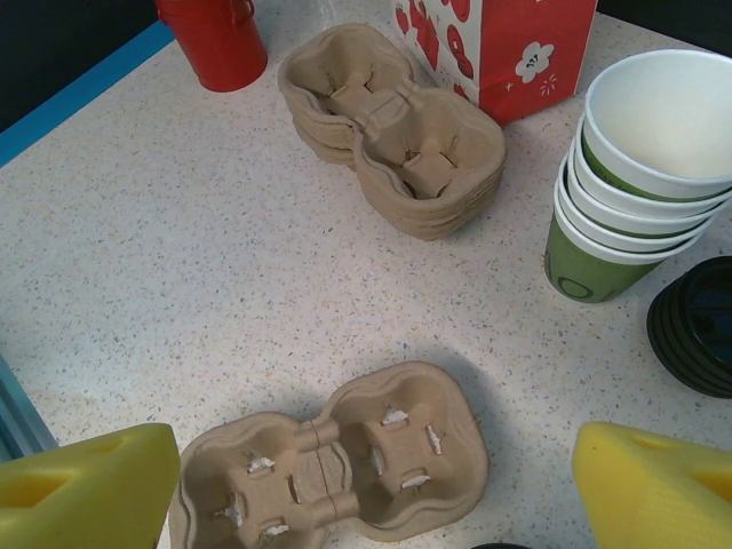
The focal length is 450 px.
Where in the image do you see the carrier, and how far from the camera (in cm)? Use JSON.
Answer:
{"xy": [343, 475], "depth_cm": 29.2}

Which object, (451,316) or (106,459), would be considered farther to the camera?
(451,316)

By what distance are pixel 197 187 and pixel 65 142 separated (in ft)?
0.69

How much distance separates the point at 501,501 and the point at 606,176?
224 mm

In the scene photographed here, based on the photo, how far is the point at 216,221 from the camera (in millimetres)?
455

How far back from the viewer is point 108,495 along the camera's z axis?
2.77 inches

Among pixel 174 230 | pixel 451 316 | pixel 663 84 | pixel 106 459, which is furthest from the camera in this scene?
pixel 174 230

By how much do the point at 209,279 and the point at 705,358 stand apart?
39.3 cm

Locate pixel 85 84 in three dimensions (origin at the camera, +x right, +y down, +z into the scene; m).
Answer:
(-0.386, -0.267, 0.606)

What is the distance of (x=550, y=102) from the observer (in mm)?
435

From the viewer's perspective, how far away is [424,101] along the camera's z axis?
36.6cm

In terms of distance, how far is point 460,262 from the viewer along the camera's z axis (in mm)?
395

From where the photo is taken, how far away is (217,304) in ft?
1.35

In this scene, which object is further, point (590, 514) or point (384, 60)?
point (384, 60)

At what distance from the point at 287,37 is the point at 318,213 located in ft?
0.93

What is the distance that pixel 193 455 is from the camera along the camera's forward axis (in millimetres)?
311

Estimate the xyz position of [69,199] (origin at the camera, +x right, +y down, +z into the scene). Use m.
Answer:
(-0.336, -0.090, 0.500)

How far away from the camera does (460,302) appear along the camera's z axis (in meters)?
0.38
